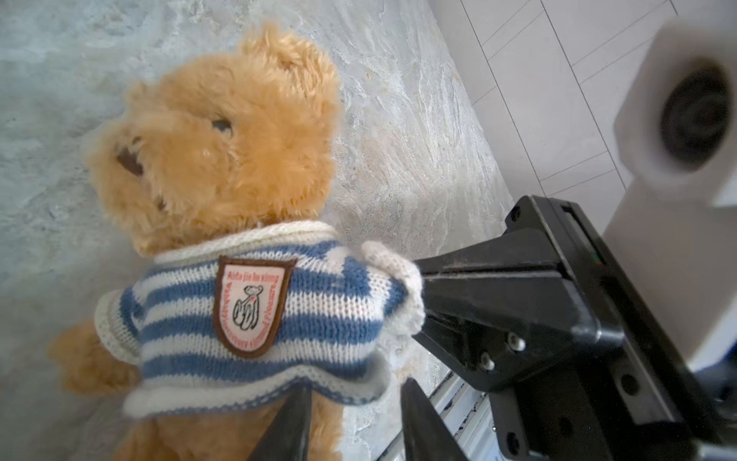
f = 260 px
Q: In the picture, is moving to the teddy bear from the centre a move away from or towards the right edge?
A: away from
Q: If this image is rotated 90 degrees counterclockwise, would the teddy bear end up above or below the gripper?
A: below
